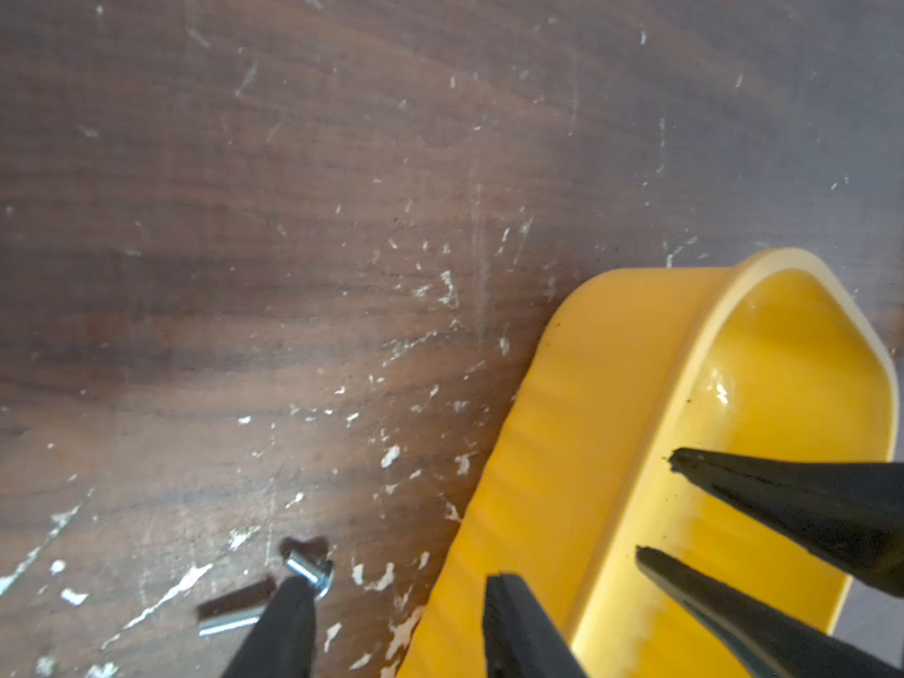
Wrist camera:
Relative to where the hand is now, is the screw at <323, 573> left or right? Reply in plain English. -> To line up with the screw at <323, 573>, the gripper must shift left.
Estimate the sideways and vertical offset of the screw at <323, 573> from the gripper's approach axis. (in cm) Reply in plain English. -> The alignment correction needed for the screw at <323, 573> in the gripper's own frame is 2.2cm to the left and 4.6cm down.
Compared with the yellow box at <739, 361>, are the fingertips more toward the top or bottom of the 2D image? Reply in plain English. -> The fingertips are nearer the bottom of the 2D image than the yellow box at <739, 361>.
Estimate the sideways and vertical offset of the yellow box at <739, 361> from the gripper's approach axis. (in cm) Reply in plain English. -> In the tool frame, pointing the fingers straight at the yellow box at <739, 361> calls for a shift of 16.1cm to the right and 2.9cm down.
